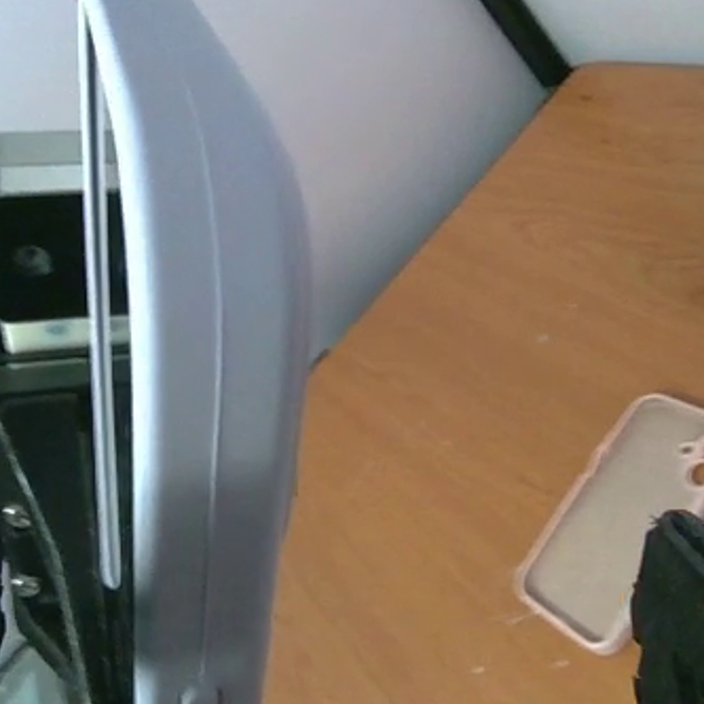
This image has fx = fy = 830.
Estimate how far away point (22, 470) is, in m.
0.186
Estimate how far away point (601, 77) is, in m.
0.816
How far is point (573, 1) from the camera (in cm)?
79.8
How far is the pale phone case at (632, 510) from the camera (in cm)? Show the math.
Real size ~ 15.4 cm
Edge pixels: (557, 627), (699, 409)
Size in the image = sqrt((699 - 557)**2 + (627 - 409)**2) = 260 px
Distance from the camera = focal length * real size / size in the image = 830 * 15.4 / 260 = 49.2 cm
